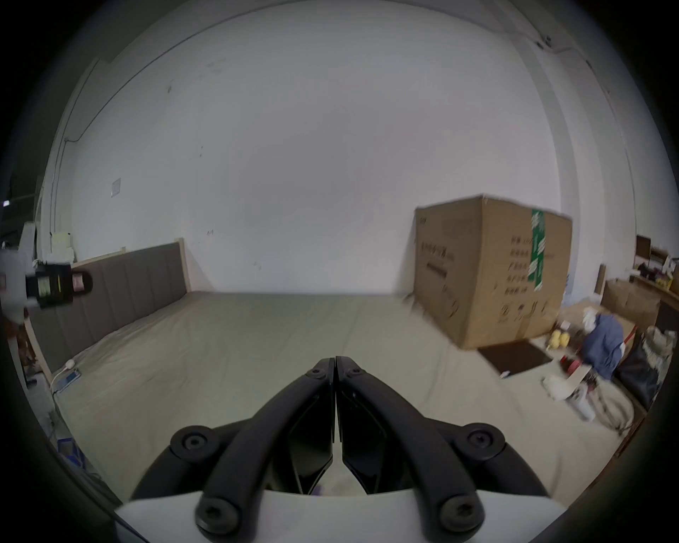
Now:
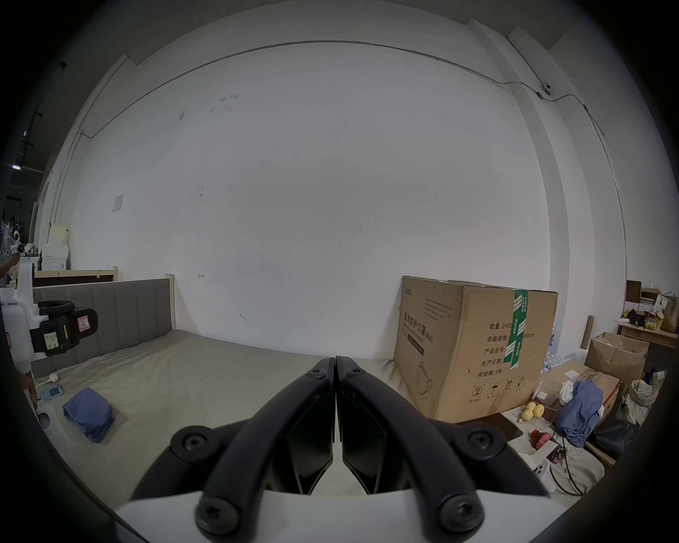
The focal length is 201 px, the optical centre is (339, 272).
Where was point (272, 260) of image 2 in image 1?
[281, 202]
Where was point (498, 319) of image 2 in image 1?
[519, 232]
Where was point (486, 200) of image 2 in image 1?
[493, 135]
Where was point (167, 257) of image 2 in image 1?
[174, 222]
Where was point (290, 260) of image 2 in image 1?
[300, 200]
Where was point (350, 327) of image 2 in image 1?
[368, 262]
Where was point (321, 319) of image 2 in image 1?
[337, 256]
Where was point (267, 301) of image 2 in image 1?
[280, 244]
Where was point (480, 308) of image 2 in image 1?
[500, 218]
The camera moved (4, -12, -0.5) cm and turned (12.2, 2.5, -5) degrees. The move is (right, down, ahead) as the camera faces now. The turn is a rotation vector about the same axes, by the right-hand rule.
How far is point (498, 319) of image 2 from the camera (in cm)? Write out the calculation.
Same point in image 1: (519, 232)
Lens distortion: too large to triangulate
Estimated depth ≈ 49.2 cm
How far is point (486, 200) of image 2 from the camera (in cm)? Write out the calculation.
Same point in image 1: (493, 135)
Lens distortion: too large to triangulate
Estimated depth ≈ 107.2 cm
